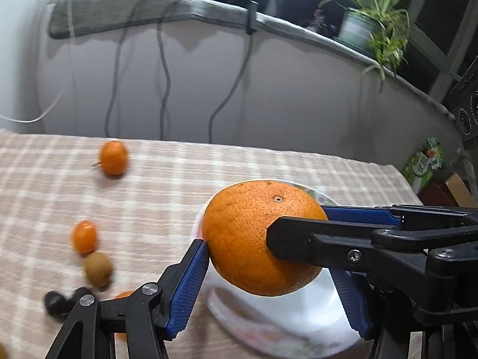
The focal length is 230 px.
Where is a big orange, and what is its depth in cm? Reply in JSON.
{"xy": [261, 238], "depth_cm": 10.2}
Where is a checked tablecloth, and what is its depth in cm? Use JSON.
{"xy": [160, 196], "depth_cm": 22.2}
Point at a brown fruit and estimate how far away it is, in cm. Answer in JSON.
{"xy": [98, 271], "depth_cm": 12.6}
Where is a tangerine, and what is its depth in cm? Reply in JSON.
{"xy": [113, 157], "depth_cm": 20.1}
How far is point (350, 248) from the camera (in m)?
0.071
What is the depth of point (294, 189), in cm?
12.7
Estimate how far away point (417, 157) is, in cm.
75.6
